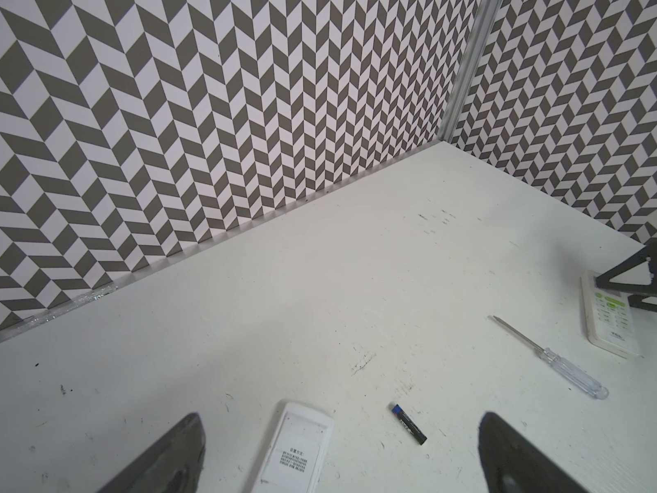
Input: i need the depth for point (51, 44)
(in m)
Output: approximately 0.268 m
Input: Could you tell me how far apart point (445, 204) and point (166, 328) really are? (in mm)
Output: approximately 535 mm
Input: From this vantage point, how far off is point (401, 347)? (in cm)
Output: approximately 34.7 cm
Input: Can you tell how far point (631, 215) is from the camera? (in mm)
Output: approximately 578 mm
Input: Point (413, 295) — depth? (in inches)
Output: approximately 16.0 in
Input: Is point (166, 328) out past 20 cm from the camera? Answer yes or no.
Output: yes
